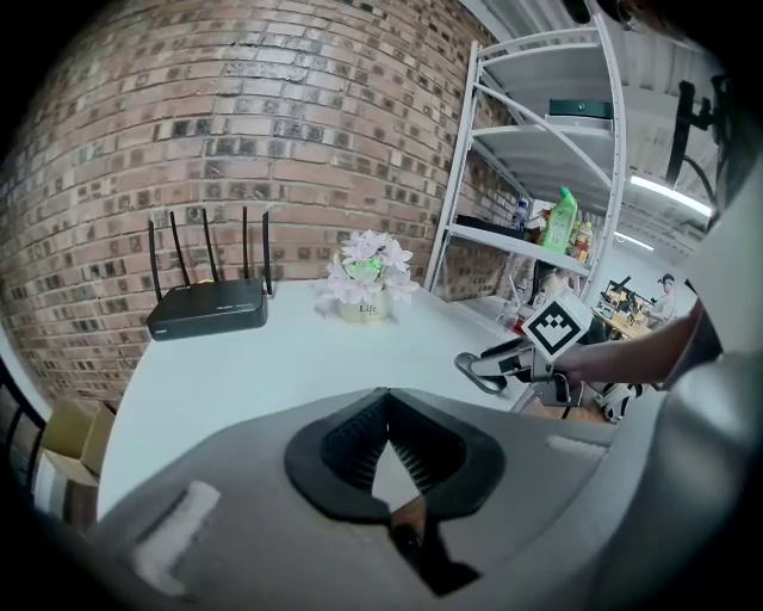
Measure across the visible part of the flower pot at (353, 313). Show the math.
Real size ≈ 12.1 cm
Edge pixels: (341, 315), (390, 302)
Size in the image = √((390 - 341)² + (315 - 302)²) = 51 px
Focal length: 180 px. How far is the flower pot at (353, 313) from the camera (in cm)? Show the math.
Distance from the camera = focal length · real size / size in the image = 180 · 12.1 / 51 = 42.7 cm
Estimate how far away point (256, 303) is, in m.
0.32
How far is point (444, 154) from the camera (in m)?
0.62
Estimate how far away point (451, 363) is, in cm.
34.0
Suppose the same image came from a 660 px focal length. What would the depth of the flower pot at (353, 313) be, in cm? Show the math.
Distance from the camera = focal length · real size / size in the image = 660 · 12.1 / 51 = 156.6 cm
